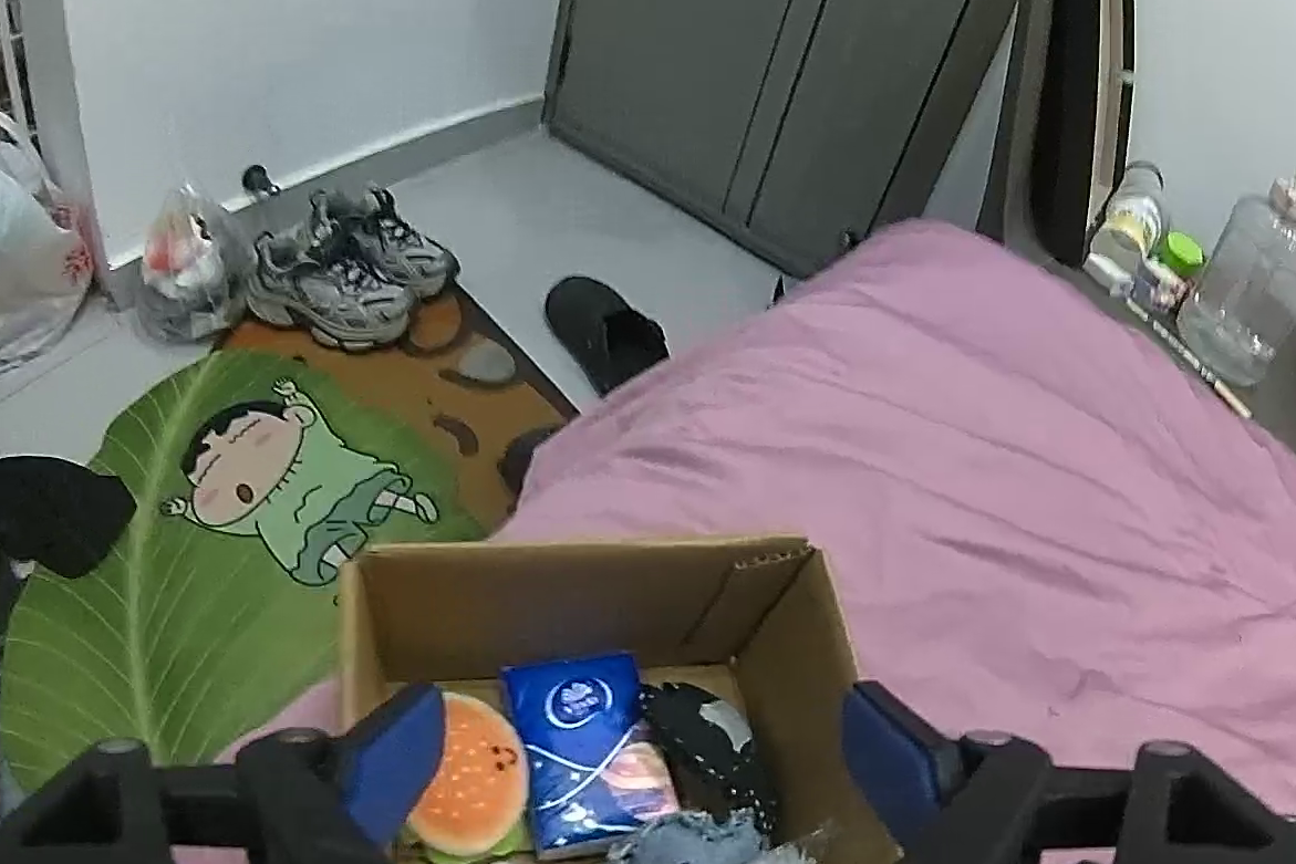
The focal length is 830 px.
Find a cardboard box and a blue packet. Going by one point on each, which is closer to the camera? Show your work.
Cardboard box: pixel (739, 618), depth ≈ 30.5 cm
Blue packet: pixel (598, 778), depth ≈ 27.6 cm
Depths: 27.6 < 30.5
Answer: blue packet
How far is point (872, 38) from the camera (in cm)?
105.1
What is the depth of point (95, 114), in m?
0.791
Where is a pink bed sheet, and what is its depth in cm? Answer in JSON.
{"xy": [1071, 553], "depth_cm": 42.6}
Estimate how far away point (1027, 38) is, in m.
0.582
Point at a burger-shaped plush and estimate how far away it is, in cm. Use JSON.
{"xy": [468, 813], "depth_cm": 25.2}
